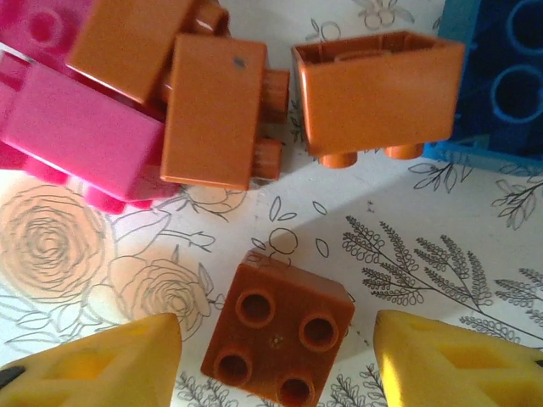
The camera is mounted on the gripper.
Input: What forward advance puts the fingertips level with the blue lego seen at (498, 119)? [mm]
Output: It's 7 mm.
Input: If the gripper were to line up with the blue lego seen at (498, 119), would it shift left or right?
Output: Right, judging by the image.
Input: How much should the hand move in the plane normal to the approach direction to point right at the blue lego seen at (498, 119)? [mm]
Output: In the tool frame, pointing the fingers straight at the blue lego seen at (498, 119) calls for a shift of 51 mm right and 57 mm up.
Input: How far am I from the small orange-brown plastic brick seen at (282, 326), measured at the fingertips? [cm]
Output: About 1.2 cm from the small orange-brown plastic brick seen at (282, 326).
